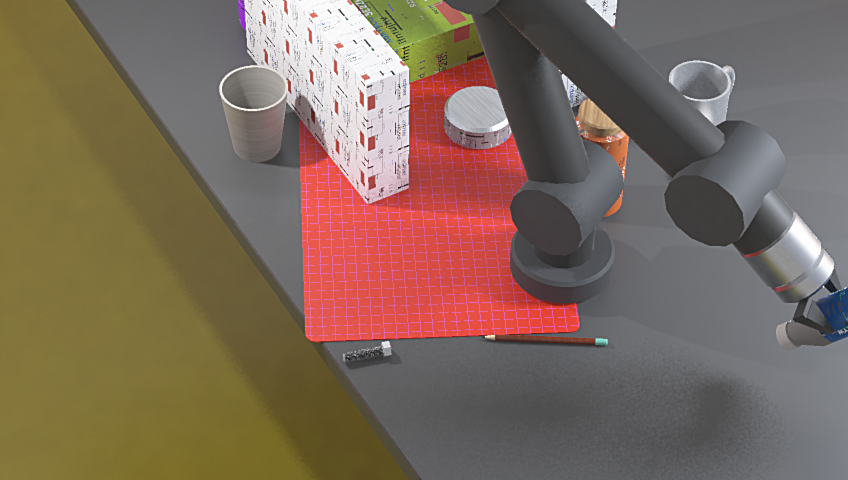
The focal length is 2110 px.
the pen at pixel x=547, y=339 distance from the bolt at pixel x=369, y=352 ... 0.2 m.
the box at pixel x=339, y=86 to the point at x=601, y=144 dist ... 0.3 m.
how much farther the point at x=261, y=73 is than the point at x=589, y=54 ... 0.4 m.
